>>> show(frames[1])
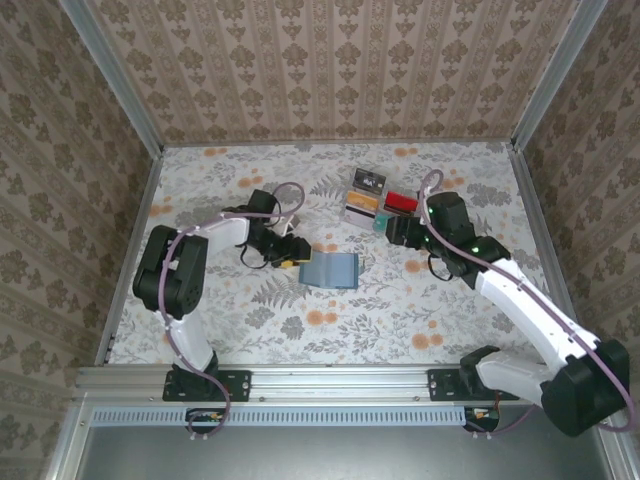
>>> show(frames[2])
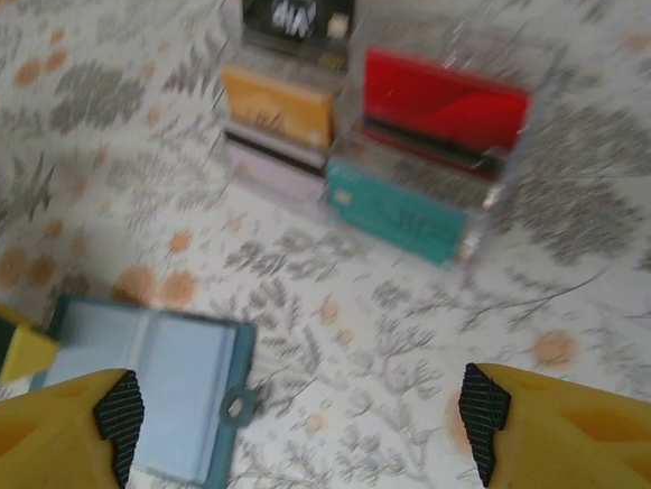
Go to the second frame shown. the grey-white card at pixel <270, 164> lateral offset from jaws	0.7 inches to the left
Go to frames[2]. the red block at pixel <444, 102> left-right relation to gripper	Right
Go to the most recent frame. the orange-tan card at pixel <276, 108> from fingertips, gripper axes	0.5 inches to the left; 0.7 inches up; 8.6 inches forward
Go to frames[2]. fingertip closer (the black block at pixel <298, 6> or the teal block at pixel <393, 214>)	The teal block
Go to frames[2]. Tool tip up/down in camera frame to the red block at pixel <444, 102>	Up
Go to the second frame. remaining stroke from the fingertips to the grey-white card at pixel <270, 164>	8.7 inches
